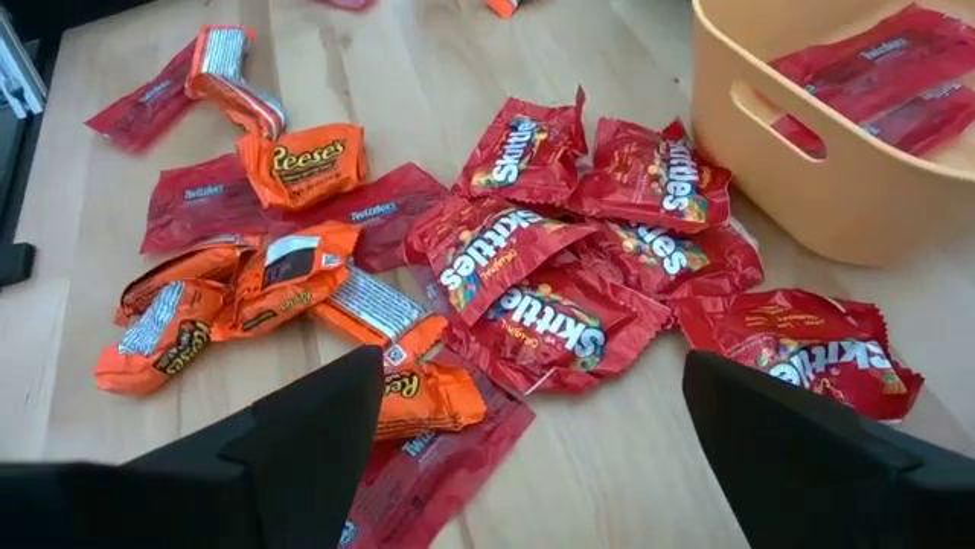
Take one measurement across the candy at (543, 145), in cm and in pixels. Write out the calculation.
Actual size ≈ 6.1 cm
Opposite edges: (479, 142), (587, 148)
Apparent size = sqrt((587 - 479)^2 + (148 - 142)^2) = 108 px
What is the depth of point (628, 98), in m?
0.29
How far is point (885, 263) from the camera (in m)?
0.21
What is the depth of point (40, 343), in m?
0.27
